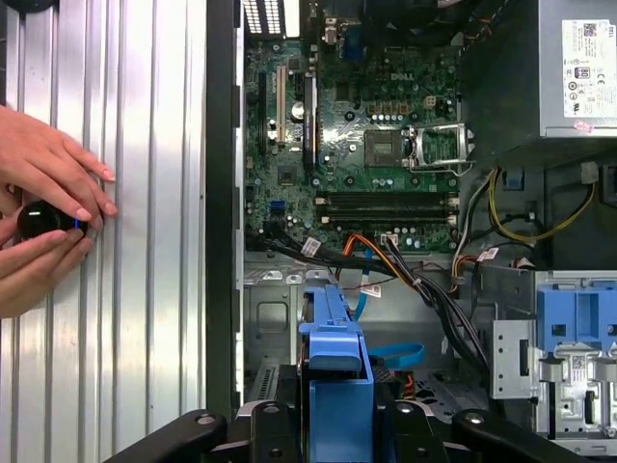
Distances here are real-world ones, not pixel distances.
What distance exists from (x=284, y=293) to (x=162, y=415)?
20.5 cm

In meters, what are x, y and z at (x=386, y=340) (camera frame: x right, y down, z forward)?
(0.095, 0.124, 0.454)

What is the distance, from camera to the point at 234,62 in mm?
282

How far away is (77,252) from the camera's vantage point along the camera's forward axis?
16.72 inches

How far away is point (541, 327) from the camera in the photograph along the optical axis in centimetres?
28.7

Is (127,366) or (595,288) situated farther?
(127,366)

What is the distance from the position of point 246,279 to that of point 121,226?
0.23 meters

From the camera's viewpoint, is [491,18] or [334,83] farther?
[334,83]

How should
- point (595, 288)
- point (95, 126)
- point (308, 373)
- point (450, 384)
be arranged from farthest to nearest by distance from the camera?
point (95, 126)
point (450, 384)
point (595, 288)
point (308, 373)

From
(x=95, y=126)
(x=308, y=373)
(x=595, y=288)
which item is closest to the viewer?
(x=308, y=373)

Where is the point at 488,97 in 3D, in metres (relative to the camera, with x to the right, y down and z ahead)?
(0.184, -0.139, 0.383)

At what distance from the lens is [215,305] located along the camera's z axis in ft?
0.91

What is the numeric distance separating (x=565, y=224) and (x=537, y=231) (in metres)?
0.07

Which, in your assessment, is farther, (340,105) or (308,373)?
(340,105)

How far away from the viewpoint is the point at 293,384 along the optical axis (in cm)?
13.2

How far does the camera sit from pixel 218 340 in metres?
0.28

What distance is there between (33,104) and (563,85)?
1.817 feet

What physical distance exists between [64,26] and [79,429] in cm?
48.2

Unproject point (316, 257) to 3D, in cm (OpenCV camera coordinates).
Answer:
(1.0, 2.0, 37.0)

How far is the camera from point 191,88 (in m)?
0.46

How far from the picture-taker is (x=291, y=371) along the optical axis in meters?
0.14

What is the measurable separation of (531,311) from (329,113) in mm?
287

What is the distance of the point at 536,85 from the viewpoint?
0.994 feet
